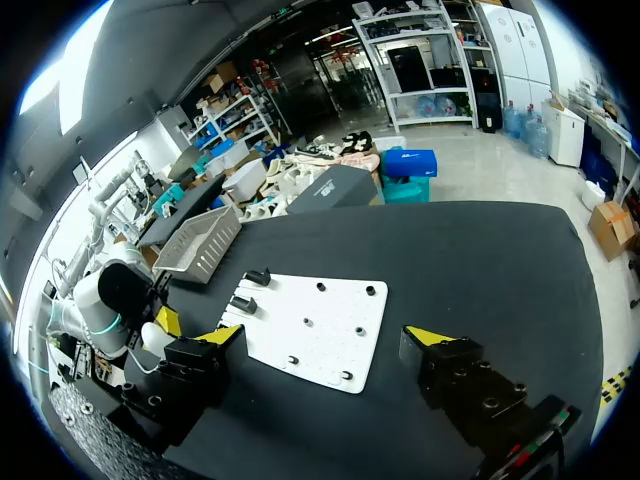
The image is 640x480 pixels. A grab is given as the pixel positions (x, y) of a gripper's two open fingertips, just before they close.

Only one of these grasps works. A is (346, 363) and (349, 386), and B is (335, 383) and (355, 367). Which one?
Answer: A

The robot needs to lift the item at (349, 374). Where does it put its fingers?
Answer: [[346, 387], [347, 363]]

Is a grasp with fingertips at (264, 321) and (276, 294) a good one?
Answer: No

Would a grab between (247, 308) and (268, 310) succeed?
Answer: No

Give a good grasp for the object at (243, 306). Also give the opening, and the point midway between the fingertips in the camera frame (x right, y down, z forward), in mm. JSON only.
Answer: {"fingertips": [[239, 322], [253, 292]], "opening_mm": 63, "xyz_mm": [-142, 102, 358]}

